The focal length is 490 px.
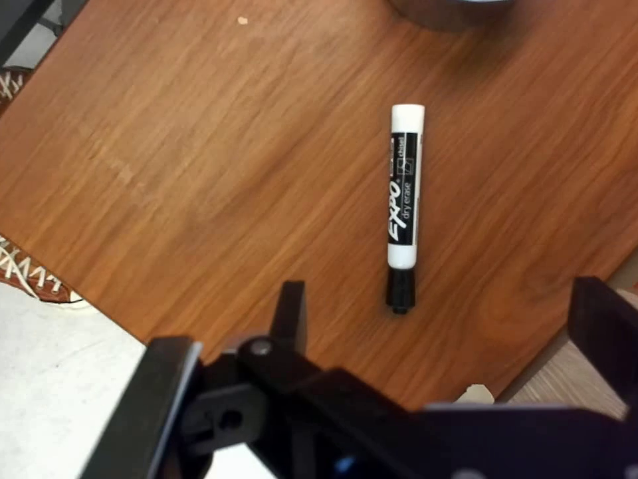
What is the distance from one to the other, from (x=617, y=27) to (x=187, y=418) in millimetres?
296

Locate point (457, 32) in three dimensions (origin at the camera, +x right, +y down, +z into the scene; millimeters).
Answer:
(78, -116, 268)

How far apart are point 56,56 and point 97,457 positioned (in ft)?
0.890

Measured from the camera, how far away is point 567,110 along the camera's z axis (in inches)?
10.63

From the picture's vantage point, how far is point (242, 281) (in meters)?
0.298

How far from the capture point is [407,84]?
10.83 inches

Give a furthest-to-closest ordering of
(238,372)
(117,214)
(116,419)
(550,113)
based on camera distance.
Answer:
1. (117,214)
2. (550,113)
3. (238,372)
4. (116,419)

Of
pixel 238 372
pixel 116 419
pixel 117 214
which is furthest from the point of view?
pixel 117 214

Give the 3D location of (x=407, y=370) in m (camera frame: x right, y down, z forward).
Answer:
(0.055, 0.081, 0.299)

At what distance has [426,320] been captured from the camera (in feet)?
0.962

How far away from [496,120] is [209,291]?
7.75 inches

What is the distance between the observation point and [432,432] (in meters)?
0.076

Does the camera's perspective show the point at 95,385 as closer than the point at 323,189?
No

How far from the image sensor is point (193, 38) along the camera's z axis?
0.923ft

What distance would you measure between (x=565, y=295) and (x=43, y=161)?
31.8 cm

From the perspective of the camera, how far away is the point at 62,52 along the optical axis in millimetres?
287

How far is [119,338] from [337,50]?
3.272ft

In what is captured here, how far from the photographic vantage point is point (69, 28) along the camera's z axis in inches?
11.26

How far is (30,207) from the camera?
11.82 inches

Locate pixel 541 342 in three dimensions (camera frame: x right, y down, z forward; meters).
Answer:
(0.137, 0.064, 0.291)

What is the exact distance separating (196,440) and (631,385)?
0.110 metres

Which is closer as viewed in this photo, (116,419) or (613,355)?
(116,419)

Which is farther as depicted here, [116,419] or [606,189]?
[606,189]
